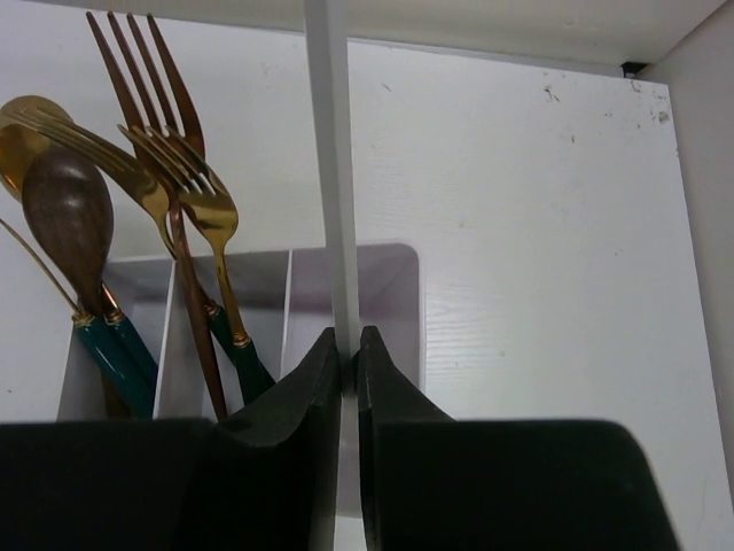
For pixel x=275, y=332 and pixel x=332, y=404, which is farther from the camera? Looks like pixel x=275, y=332.
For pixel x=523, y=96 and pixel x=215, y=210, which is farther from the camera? Looks like pixel x=523, y=96.
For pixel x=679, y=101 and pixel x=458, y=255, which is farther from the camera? Looks like pixel x=679, y=101.
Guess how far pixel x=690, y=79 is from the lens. Maybe 35.6 centimeters.
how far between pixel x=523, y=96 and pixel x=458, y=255 It comes to 14.3 centimeters.
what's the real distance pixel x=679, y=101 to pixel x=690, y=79 approx 1.7 centimeters
